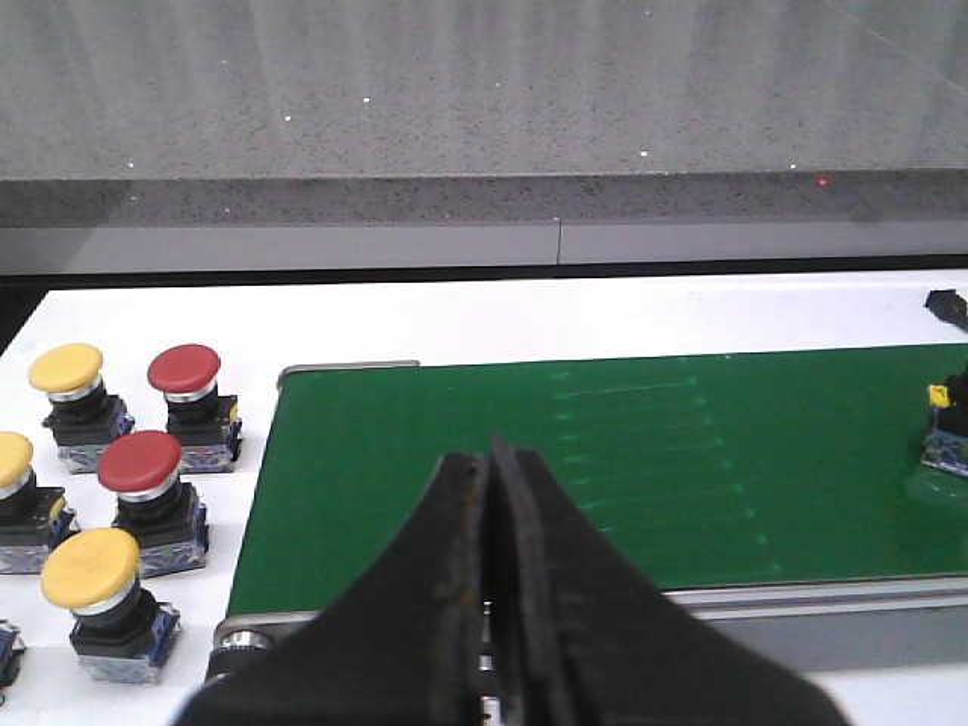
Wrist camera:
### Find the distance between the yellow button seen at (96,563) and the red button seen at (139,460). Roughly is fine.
~6 cm

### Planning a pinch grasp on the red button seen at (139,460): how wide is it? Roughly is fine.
~4 cm

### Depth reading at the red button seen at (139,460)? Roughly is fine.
~36 cm

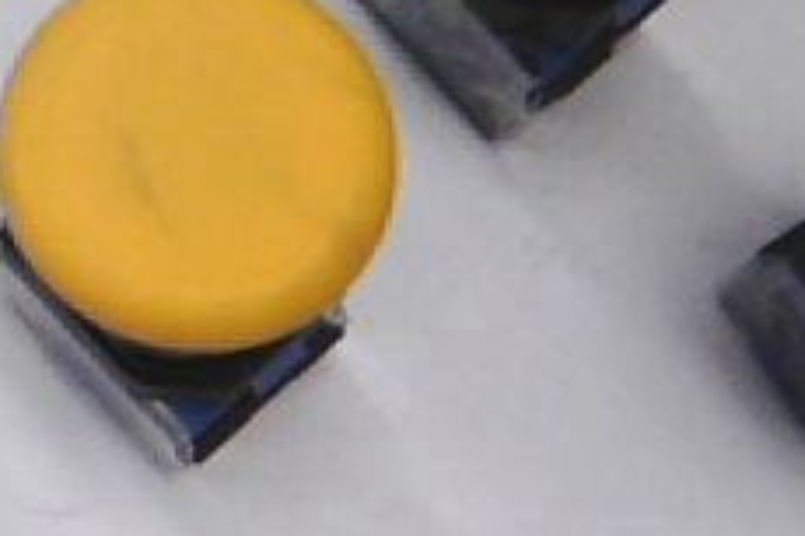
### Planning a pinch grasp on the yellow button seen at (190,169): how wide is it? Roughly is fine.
~4 cm

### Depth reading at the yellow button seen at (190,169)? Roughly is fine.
~16 cm

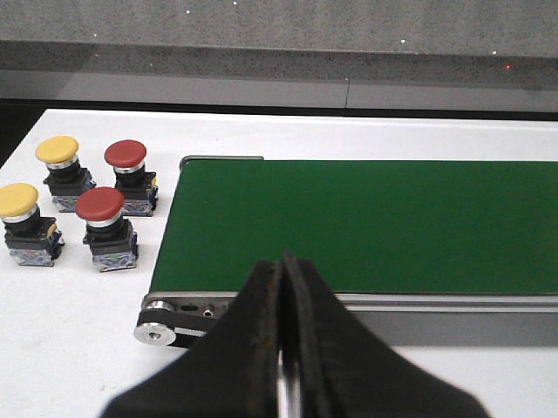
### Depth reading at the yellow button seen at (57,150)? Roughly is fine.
~40 cm

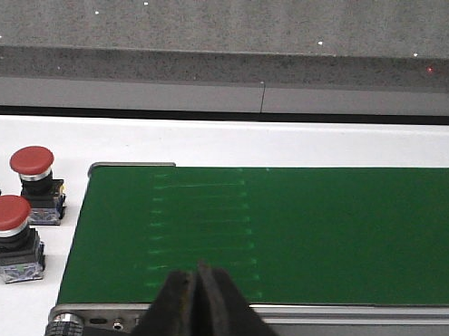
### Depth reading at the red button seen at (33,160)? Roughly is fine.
~40 cm

